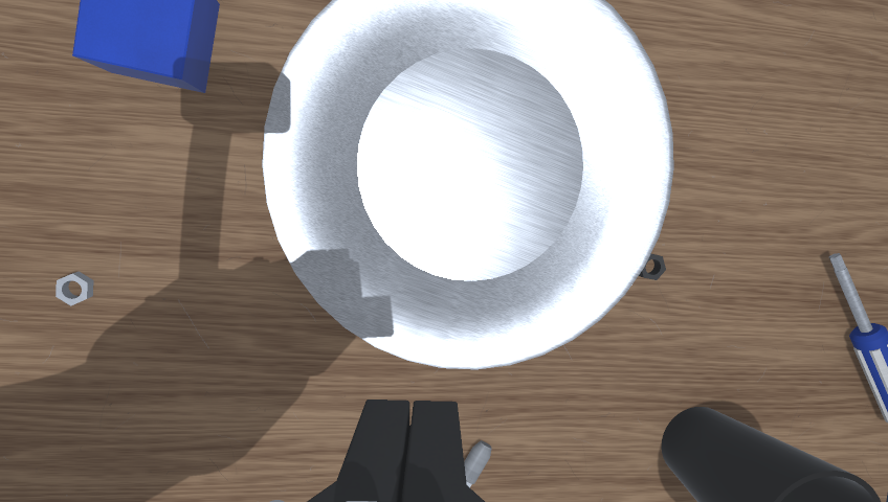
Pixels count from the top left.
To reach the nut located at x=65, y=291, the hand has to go left.
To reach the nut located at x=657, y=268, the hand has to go right.
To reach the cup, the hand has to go right.
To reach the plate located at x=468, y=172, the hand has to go right.
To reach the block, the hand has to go left.
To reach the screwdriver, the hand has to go right.
